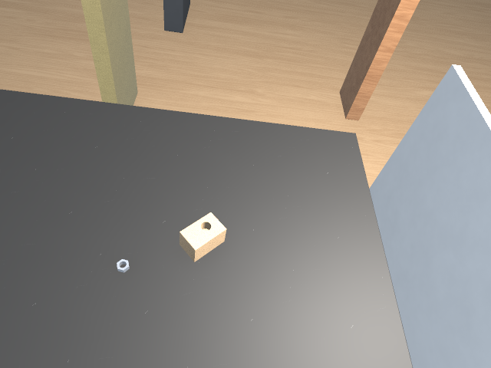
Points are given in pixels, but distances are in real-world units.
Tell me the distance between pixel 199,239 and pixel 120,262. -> 14cm
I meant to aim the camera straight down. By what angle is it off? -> 39 degrees
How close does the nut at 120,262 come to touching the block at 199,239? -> 10cm
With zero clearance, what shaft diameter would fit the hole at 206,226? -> 2cm
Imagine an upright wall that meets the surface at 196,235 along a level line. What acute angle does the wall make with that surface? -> 90 degrees
